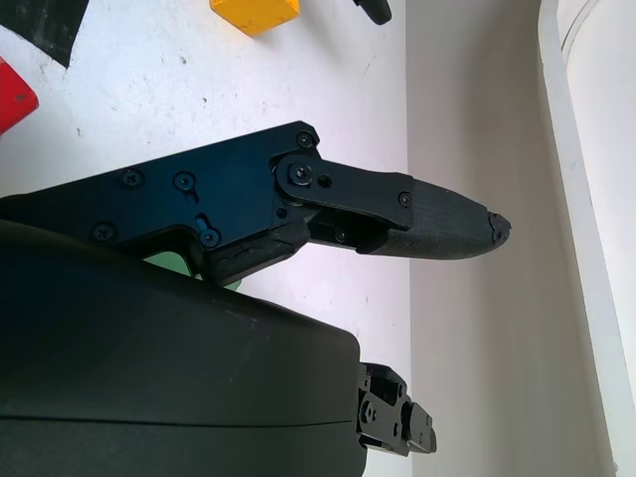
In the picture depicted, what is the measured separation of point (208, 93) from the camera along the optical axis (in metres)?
0.261

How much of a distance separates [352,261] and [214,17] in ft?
0.922

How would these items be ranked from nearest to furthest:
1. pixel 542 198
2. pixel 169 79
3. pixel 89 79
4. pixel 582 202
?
1. pixel 89 79
2. pixel 169 79
3. pixel 582 202
4. pixel 542 198

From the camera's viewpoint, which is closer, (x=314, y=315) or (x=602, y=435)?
(x=314, y=315)

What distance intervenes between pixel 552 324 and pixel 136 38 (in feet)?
2.830

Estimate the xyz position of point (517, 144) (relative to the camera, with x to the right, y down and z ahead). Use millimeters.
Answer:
(481, -239, 979)

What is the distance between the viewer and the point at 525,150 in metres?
0.965

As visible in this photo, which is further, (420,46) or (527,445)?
(420,46)

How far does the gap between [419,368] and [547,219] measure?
0.448 meters

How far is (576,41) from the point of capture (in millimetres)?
929

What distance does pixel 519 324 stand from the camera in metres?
0.817

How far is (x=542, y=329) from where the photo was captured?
0.799m

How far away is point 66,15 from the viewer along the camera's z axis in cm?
17.8

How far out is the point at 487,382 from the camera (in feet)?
2.633

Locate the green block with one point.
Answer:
(180, 262)

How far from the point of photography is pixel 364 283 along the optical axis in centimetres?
48.1

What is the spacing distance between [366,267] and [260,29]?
29.2cm

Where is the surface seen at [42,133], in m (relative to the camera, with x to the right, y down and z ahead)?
(-0.120, -0.045, 0.163)
